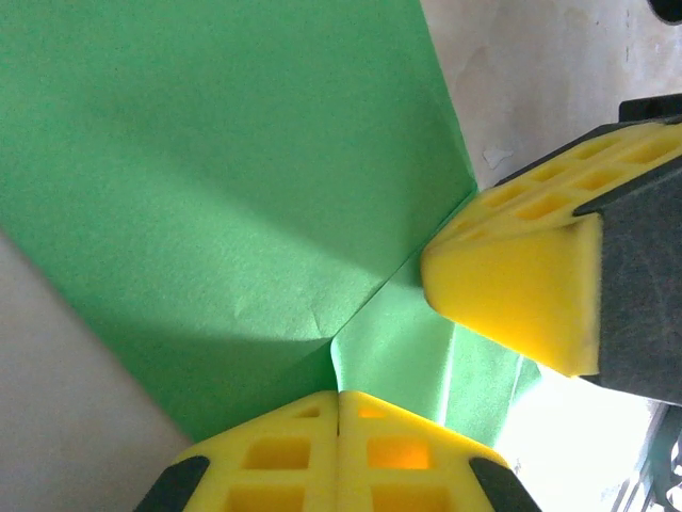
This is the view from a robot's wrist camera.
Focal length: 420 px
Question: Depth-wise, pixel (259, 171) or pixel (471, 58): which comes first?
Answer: Pixel (259, 171).

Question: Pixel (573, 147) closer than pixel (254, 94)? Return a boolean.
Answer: False

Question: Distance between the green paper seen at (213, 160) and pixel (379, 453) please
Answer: 0.059 meters.

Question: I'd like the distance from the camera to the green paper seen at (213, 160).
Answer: 0.073 meters.

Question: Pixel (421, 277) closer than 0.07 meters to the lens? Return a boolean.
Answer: False

